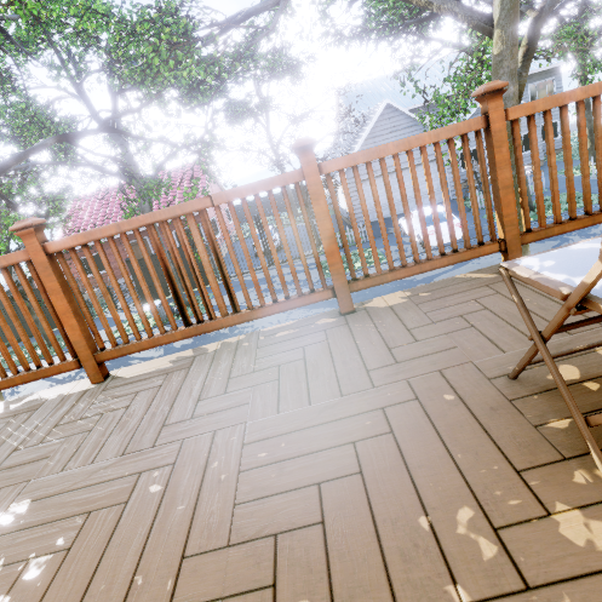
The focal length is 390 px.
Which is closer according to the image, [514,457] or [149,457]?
[514,457]

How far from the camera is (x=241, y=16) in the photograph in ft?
27.5

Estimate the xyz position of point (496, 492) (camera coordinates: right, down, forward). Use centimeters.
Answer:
(53, 52, 111)

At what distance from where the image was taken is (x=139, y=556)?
4.07ft

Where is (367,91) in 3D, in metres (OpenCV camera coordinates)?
(5.28, -16.71, 29.66)

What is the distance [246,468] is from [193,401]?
66 cm

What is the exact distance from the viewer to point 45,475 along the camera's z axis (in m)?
1.78

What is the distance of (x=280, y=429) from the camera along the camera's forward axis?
162 cm

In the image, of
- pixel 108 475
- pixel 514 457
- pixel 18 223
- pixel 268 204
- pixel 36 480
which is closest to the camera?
pixel 514 457

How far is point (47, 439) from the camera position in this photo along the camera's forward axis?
2079 mm

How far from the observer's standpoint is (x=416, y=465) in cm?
126

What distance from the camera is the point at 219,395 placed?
6.57ft

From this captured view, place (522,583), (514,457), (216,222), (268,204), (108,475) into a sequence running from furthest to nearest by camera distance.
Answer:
(268,204)
(216,222)
(108,475)
(514,457)
(522,583)

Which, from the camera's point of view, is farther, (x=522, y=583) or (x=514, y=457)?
(x=514, y=457)

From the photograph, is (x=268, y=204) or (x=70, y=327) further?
(x=268, y=204)

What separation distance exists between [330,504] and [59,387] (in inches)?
90.3

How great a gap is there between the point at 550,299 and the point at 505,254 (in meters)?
0.56

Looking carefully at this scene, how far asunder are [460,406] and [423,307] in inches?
36.4

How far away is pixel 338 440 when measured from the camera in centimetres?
146

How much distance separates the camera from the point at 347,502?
1212 millimetres

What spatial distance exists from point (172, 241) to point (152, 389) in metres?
0.87

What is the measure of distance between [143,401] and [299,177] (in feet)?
5.03

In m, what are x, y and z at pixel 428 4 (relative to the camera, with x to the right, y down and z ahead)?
(2.36, -5.53, 6.83)
